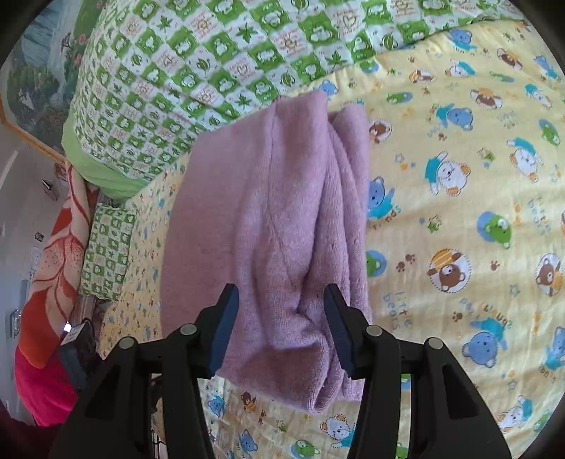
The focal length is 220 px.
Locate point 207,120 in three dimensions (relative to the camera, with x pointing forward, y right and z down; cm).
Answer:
(33.1, -12.9, -19.9)

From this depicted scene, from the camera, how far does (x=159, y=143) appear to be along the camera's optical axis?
1.311 feet

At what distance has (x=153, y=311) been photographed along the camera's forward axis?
38.4cm

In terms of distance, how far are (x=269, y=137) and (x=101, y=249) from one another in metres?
0.716

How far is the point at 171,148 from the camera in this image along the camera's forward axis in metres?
0.419

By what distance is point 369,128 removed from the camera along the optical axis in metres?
0.168

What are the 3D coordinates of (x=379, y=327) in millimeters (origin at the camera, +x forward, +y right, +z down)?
(75, 39, 38)

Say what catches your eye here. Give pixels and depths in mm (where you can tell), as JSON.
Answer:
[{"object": "sheet", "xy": [459, 211], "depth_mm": 111}, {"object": "green frog-print quilt", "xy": [211, 53], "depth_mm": 204}, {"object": "small matching pillow", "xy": [109, 247], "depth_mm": 559}, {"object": "garment", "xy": [275, 197]}]

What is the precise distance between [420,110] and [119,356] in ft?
0.819

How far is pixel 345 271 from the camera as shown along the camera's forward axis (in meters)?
0.129

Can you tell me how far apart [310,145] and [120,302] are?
73.7 centimetres

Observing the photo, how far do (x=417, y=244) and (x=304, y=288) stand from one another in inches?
3.36

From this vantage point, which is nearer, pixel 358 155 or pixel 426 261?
pixel 426 261

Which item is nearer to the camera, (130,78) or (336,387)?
(336,387)

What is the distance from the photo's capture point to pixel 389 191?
150mm

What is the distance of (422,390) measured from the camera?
0.049 meters

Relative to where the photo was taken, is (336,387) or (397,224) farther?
(397,224)

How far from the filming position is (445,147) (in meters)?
0.118
